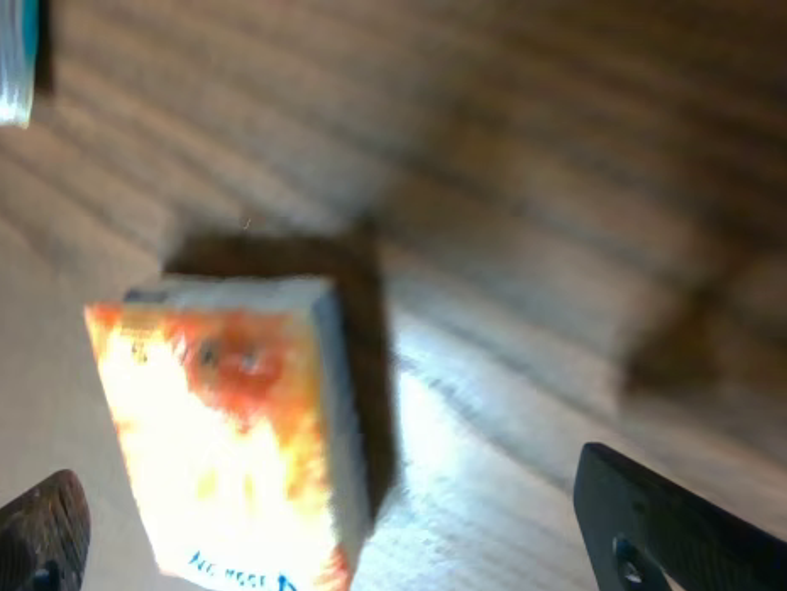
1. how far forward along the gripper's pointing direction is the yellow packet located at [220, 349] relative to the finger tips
I'd say 23 millimetres.
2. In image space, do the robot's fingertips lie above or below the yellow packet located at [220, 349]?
The robot's fingertips appear below the yellow packet located at [220, 349] in the shot.
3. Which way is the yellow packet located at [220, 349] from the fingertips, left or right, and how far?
18 millimetres left, more or less.
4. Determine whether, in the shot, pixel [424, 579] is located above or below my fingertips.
Pixel [424, 579] appears below the fingertips in the shot.
